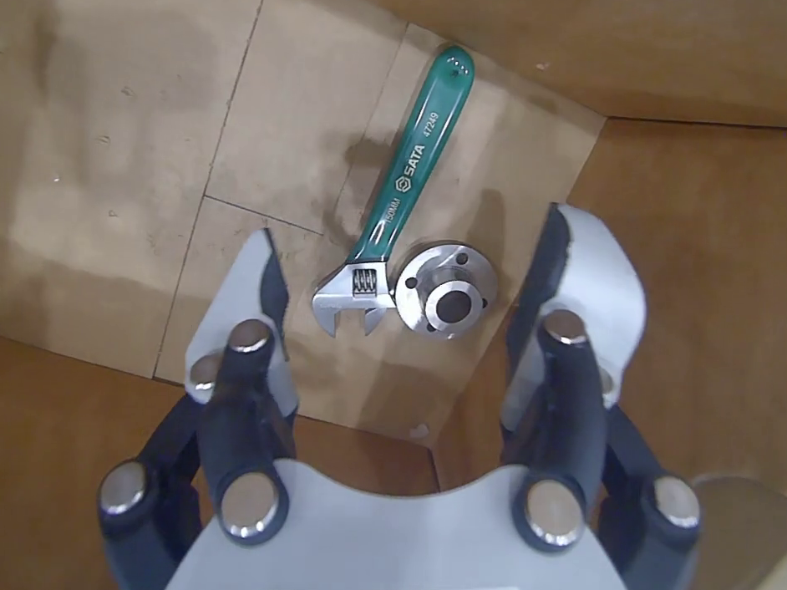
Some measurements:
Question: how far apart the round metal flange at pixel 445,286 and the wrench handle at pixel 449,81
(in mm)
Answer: I'd say 101 millimetres.

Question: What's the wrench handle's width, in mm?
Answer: 20 millimetres, roughly.

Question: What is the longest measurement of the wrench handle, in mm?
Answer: About 111 millimetres.

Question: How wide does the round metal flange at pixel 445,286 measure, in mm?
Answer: I'd put it at 52 millimetres.

